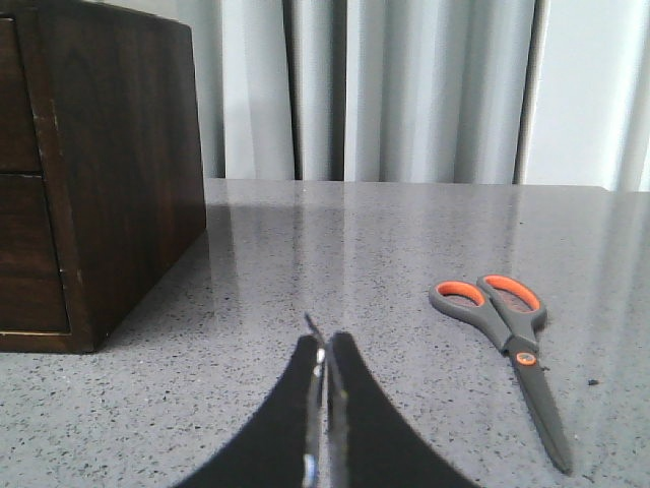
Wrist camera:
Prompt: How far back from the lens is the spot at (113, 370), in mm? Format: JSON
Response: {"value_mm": 298}

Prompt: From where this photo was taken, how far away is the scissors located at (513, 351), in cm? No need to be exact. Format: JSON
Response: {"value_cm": 31}

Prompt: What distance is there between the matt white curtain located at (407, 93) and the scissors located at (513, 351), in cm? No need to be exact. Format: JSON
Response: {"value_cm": 50}

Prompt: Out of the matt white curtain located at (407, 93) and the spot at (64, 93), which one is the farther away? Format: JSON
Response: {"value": "matt white curtain located at (407, 93)"}

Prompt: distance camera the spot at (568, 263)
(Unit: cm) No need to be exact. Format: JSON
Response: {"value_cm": 46}

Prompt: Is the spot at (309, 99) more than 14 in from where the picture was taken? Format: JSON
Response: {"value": true}

